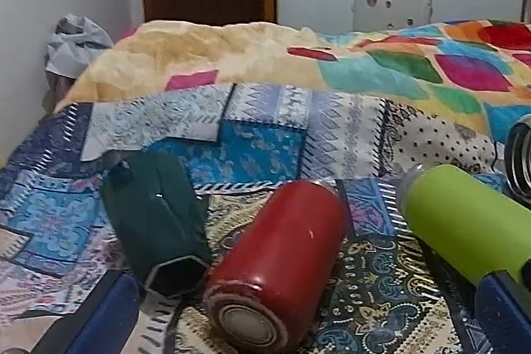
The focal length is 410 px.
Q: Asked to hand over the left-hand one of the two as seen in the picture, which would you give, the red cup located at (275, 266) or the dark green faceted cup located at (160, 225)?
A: the dark green faceted cup
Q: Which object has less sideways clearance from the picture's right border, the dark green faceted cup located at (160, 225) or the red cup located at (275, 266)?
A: the red cup
